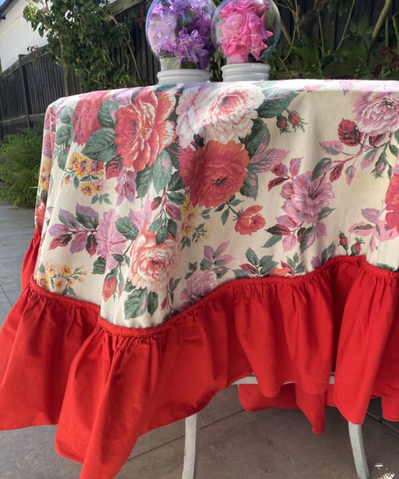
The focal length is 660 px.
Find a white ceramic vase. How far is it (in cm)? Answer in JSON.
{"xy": [245, 72], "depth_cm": 131.4}
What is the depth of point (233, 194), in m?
1.177
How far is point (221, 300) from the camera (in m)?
1.242
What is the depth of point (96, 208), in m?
1.258
